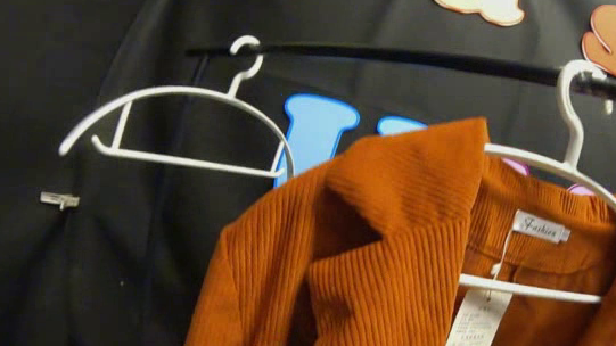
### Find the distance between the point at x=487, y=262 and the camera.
22.8cm

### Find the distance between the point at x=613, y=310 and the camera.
20.2cm

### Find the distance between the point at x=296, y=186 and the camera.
19.2cm

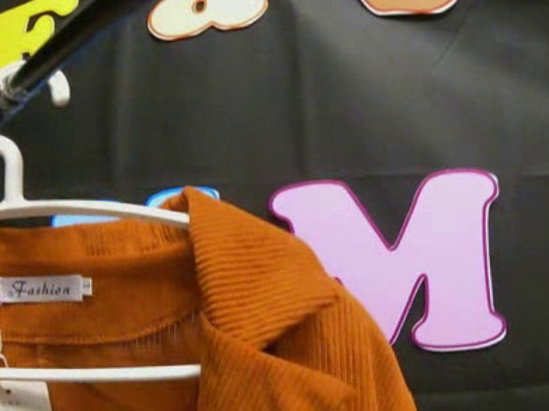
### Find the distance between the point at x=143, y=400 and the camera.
20.6cm

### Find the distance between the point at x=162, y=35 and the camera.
74.5cm

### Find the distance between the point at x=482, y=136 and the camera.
61.6cm

